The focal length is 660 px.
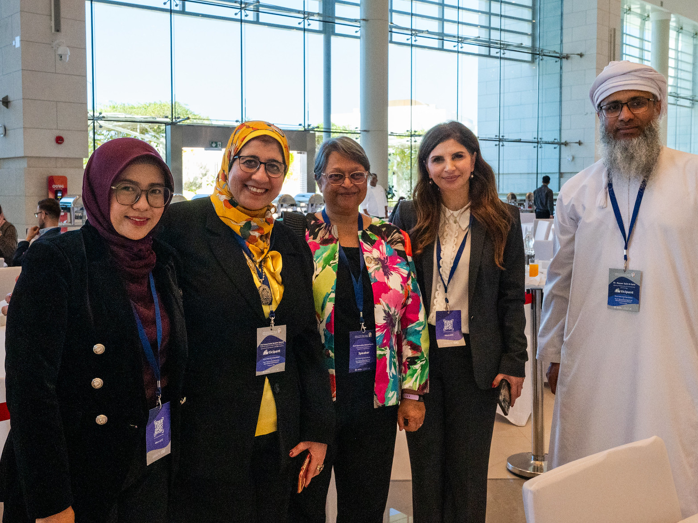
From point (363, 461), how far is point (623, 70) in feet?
5.10

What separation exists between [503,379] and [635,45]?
20.0 metres

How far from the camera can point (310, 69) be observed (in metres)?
12.9

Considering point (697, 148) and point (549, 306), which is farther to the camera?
point (697, 148)

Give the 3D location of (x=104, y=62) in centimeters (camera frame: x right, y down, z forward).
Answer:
(-389, -316, 1052)

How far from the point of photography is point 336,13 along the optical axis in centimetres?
1324

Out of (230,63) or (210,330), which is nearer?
(210,330)

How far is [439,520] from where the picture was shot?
2.20 metres

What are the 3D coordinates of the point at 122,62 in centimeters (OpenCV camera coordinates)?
(-365, -320, 1065)

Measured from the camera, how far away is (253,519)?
68.2 inches

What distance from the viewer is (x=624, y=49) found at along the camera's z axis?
1894 centimetres

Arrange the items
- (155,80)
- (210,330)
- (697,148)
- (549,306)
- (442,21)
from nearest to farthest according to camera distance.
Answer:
(210,330) → (549,306) → (155,80) → (442,21) → (697,148)

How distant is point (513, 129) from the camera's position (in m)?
17.1

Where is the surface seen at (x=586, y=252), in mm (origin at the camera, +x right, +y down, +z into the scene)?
(840, -31, 2314)

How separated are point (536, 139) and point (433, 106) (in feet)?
12.9

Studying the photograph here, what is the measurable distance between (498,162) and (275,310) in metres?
16.4

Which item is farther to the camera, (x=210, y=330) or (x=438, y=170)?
(x=438, y=170)

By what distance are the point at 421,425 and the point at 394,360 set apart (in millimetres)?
272

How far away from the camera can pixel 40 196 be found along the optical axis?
28.5ft

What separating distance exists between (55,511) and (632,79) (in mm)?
2093

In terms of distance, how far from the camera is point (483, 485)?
7.10 feet

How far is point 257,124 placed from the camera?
1781 mm

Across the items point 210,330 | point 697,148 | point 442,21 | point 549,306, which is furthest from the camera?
point 697,148
